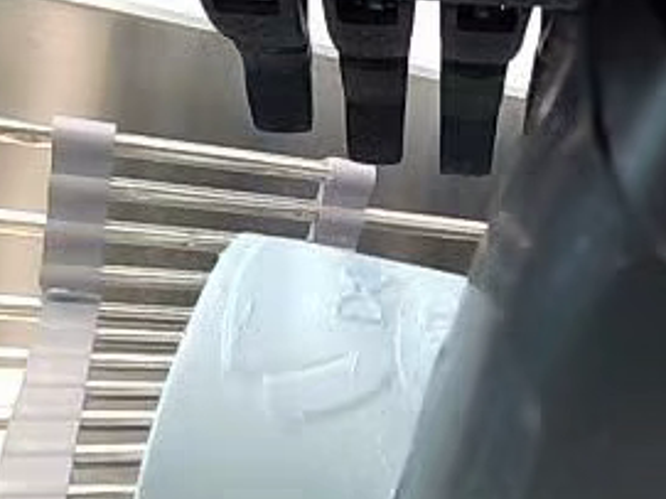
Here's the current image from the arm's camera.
Does the surface at (637, 468) sit beyond the 8.3 cm mark from the camera?
Answer: no
please estimate depth for the surface at (586, 94)
Answer: 5.7 cm
How far away does the surface at (13, 25) sit from the point where this was shot?
Answer: 34.7 cm
How far would I have to move to get from the surface at (586, 94) to the surface at (637, 468) in a straight line?
Answer: 3.2 cm
If you measured straight from the surface at (591, 404) to the surface at (121, 3) with a ruler, what would you get?
Answer: 33.4 cm
Compared with the surface at (151, 153), is the surface at (591, 404) closer to the camera?
Answer: yes
I need to know which of the surface at (662, 141) and the surface at (121, 3) is farther from the camera.
Answer: the surface at (121, 3)
Measure the straight-line distance from the surface at (151, 153) to the surface at (13, 25).
Answer: 12.4 cm
